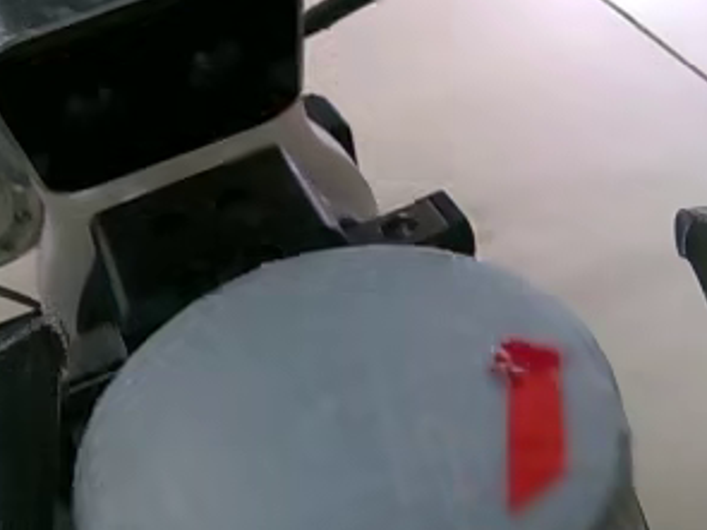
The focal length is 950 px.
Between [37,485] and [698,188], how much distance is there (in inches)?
13.48

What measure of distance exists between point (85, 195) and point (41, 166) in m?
0.014

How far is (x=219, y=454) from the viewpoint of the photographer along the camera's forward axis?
0.080m

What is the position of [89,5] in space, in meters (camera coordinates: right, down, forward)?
(-0.029, -0.028, 0.101)

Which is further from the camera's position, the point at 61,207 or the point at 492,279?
the point at 61,207

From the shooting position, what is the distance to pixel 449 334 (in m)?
0.084

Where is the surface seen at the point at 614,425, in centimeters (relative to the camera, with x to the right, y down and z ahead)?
(2.1, 1.3, 7.7)

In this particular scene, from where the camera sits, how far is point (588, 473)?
7.4 cm

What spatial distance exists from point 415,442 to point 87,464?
0.030 metres

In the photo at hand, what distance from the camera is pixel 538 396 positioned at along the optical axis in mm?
78

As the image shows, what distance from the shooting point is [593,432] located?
76 millimetres

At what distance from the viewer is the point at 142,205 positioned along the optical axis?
0.141 m

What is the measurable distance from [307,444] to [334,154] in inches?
3.28

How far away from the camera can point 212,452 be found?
3.18 inches

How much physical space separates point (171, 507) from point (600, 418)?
1.40 inches

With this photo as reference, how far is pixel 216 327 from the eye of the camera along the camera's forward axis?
0.091m

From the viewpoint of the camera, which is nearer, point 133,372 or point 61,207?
point 133,372

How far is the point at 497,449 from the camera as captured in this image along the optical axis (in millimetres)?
75

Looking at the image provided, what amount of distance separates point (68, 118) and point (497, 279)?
0.058 m

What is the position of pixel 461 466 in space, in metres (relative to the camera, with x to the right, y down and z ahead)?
(0.008, 0.016, 0.075)

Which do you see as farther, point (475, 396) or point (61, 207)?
point (61, 207)
